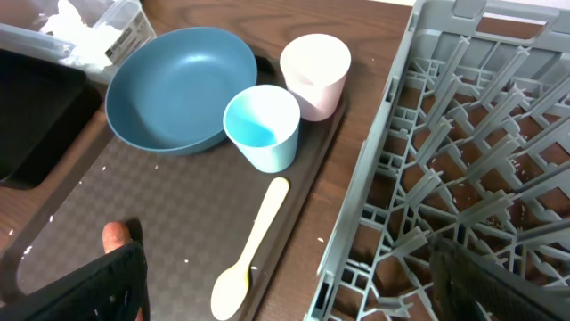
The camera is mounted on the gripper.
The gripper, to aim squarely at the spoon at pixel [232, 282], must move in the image down.
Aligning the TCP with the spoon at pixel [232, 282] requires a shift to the left.
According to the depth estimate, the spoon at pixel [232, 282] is 29.4 cm from the camera.
